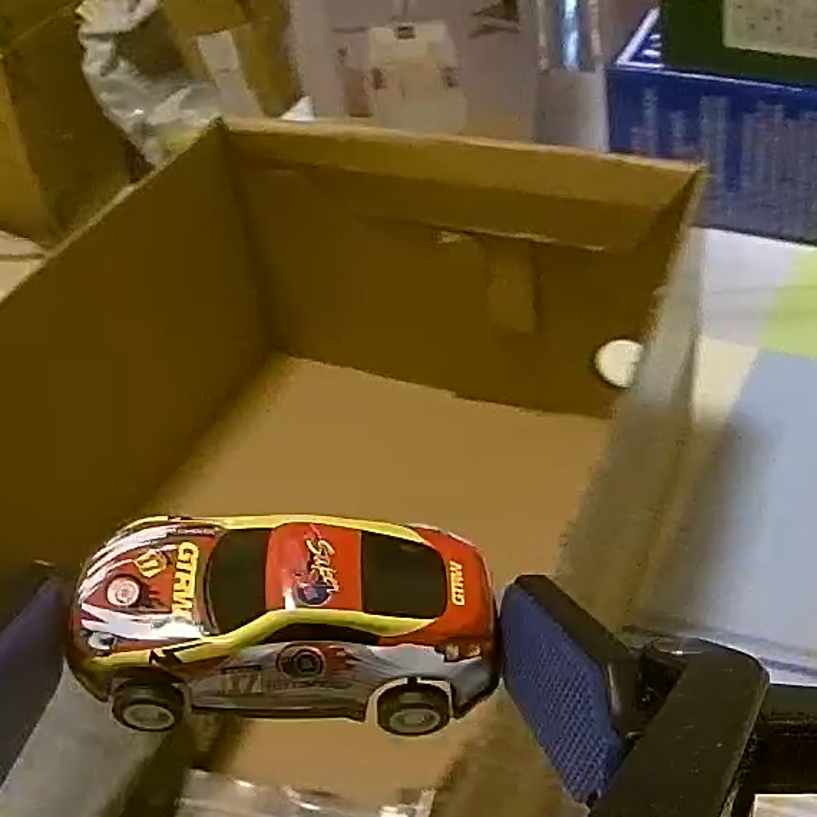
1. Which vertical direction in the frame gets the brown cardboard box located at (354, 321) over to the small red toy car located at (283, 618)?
Down.
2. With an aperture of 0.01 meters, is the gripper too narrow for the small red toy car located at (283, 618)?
Yes.
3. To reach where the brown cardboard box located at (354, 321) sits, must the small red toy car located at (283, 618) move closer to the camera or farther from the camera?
Farther.
